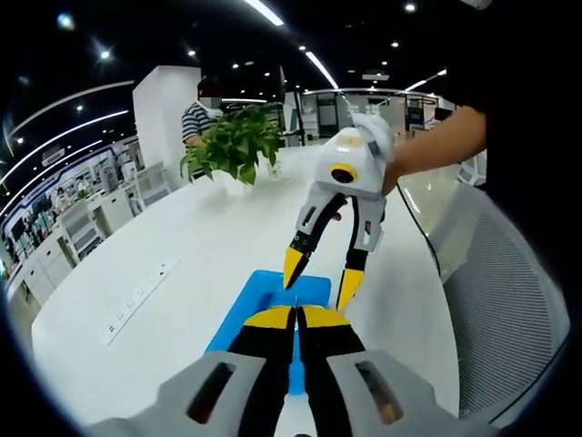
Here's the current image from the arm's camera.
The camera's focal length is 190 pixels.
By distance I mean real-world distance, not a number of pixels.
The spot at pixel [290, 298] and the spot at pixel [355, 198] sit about 18.9 cm from each other.
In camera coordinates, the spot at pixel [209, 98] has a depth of 122.9 cm.
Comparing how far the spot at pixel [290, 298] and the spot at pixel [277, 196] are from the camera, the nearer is the spot at pixel [290, 298].
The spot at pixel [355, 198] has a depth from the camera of 21.4 cm.
